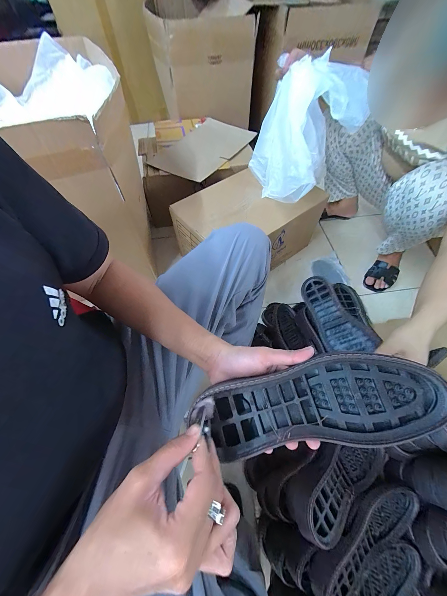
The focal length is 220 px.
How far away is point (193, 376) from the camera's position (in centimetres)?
34.7

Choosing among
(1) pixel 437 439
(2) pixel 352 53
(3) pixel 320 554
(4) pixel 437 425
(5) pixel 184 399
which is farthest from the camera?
(2) pixel 352 53

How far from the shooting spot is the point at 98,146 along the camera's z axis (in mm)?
447

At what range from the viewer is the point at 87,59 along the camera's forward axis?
66.2 centimetres

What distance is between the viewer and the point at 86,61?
2.178ft

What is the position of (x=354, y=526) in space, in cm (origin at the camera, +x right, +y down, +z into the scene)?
(22.6, 39.8, 38.8)

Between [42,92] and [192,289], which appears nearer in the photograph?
[192,289]

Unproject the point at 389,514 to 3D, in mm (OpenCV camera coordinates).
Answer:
(327, 429, 443)

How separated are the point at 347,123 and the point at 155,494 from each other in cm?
77.9

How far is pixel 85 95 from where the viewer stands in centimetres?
70.5

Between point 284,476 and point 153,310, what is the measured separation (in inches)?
17.32

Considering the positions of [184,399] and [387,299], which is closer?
[184,399]

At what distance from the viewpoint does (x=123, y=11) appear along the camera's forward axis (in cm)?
90.3

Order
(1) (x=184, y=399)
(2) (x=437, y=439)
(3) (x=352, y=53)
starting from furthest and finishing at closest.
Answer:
(3) (x=352, y=53)
(2) (x=437, y=439)
(1) (x=184, y=399)

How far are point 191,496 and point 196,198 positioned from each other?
0.737 meters

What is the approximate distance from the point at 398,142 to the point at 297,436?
0.775 metres

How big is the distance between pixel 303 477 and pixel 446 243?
0.575 metres

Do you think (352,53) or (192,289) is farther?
(352,53)

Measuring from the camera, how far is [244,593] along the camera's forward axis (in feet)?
0.985

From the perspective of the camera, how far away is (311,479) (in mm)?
433

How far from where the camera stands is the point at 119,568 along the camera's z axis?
0.138 metres

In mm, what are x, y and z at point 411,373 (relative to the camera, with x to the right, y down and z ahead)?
(202, 82, 241)

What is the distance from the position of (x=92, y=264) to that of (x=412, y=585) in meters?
0.786
